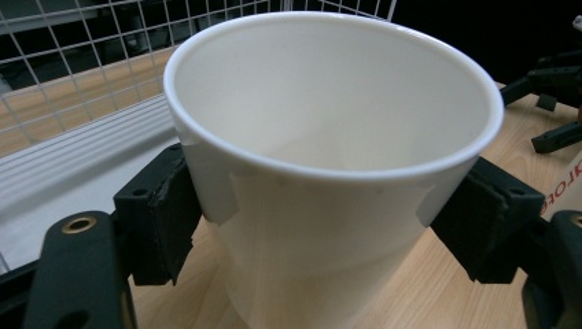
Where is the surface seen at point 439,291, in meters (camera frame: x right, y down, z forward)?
(0.103, 0.088, 0.203)

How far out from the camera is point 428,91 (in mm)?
92

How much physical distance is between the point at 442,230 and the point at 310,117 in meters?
0.067

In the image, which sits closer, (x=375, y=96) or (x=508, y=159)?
(x=375, y=96)

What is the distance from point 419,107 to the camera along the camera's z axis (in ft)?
0.316

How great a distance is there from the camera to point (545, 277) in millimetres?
66

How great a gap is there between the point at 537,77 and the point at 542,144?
105 millimetres

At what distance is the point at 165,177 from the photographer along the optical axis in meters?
0.076

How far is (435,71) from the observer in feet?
0.291

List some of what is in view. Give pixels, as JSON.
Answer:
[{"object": "cup", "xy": [330, 170]}]

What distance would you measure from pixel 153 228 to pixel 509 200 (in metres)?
0.084

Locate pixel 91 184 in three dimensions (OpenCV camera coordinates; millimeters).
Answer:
(-152, 16, 227)

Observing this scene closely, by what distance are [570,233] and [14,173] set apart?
0.319 meters

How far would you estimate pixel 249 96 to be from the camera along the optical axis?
0.108 metres

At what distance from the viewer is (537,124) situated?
38.4 cm

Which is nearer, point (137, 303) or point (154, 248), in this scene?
point (154, 248)

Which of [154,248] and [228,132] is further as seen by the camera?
[228,132]

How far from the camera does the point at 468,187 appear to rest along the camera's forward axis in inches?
3.09
